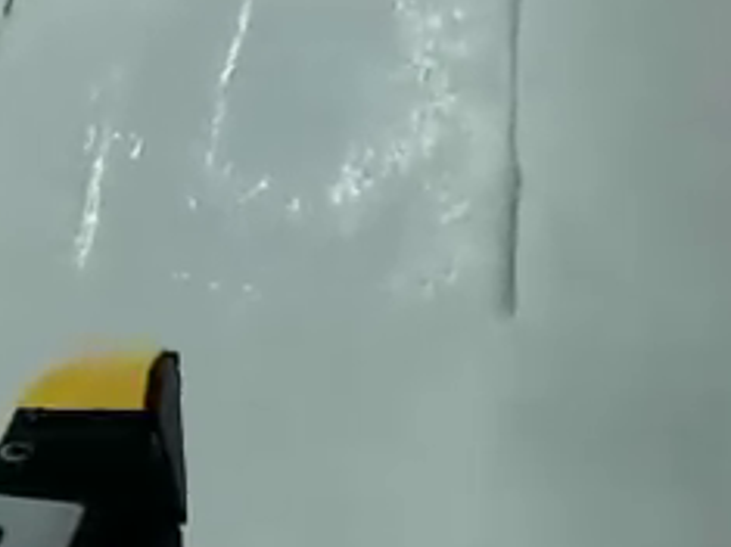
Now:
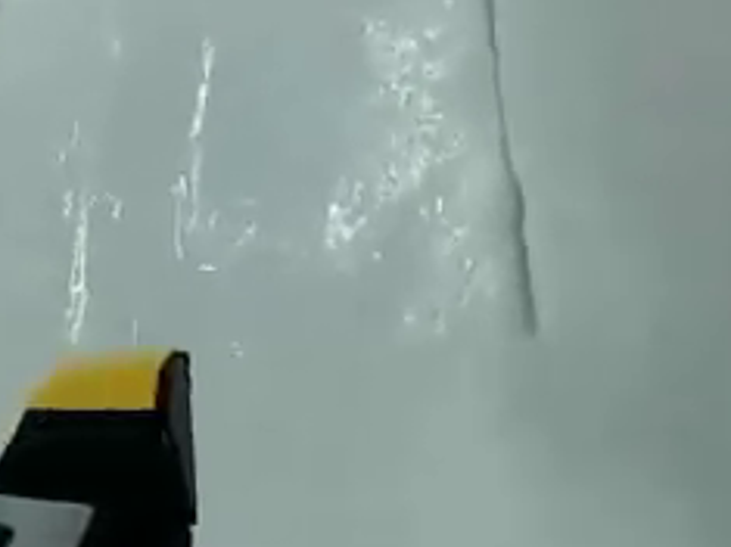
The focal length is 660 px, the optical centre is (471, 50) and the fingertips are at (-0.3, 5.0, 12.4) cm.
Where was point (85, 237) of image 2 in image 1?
[102, 171]
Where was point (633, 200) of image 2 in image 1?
[629, 198]
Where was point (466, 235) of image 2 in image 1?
[464, 212]
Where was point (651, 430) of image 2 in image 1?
[643, 430]
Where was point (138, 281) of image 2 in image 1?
[149, 221]
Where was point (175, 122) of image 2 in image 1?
[205, 72]
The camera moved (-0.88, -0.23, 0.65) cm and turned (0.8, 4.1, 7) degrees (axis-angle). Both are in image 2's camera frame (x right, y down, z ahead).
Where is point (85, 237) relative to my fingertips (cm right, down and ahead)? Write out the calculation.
Same point in image 1: (102, 171)
Lens distortion: too large to triangulate
Estimated depth ~ 28.0 cm
Right of the camera ~ -19.4 cm
Down from the camera ~ 9.4 cm
Offset = (right, down, depth) - fingertips = (-19.4, 9.4, 28.0) - (-0.3, 5.0, 12.4) = (-19.1, 4.4, 15.6) cm
Between the fingers? no
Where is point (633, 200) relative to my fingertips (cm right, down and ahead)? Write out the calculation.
Same point in image 1: (629, 198)
Lens distortion: small
Corrected for the turn = (629, 198) rotated by (-0.8, -4.1, -7) degrees = (597, 188)
Disparity in x = 597 - 633 = -36 px
Pixels from centre = 597 - 471 = 126 px
Depth = (focal length * move right - pixels from centre * move ahead) / disparity = (660 * (-0.88) - 126 * 0.65) / (-36) = (-580.8 - 81.9) / (-36) = -662.7 / (-36) = 18.4 cm
Right of the camera ~ 4.7 cm
Down from the camera ~ 4.3 cm
Offset = (right, down, depth) - fingertips = (4.7, 4.3, 18.4) - (-0.3, 5.0, 12.4) = (5.0, -0.7, 6.0) cm
Between the fingers? no
